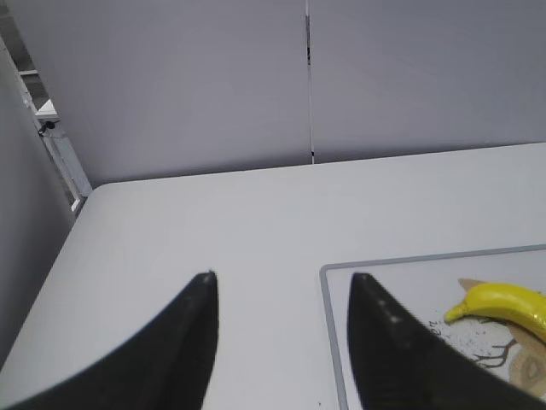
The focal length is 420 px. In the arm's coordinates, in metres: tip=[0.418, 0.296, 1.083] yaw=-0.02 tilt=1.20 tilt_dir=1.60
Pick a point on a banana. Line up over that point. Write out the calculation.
Banana: pixel (514, 303)
Where the gripper would land: below the image
Offset right in the image ≈ 0.210 m
Offset up in the image ≈ 0.177 m
Image right, in the arm's axes = (cos(yaw), sin(yaw)) = (cos(-0.02), sin(-0.02)) = (1.000, -0.020)
Image up, in the arm's axes = (-sin(yaw), cos(yaw)) = (0.020, 1.000)
Move = offset right × image right + offset up × image up = 0.210 × (1.000, -0.020) + 0.177 × (0.020, 1.000) = (0.214, 0.173) m
Target = tip + move = (0.418, 0.296) + (0.214, 0.173) = (0.632, 0.469) m
Length of the move = √(0.214² + 0.173²) = 0.275 m
Lined up before moving (within 0.02 m)? 0.275 ≥ 0.02, so no
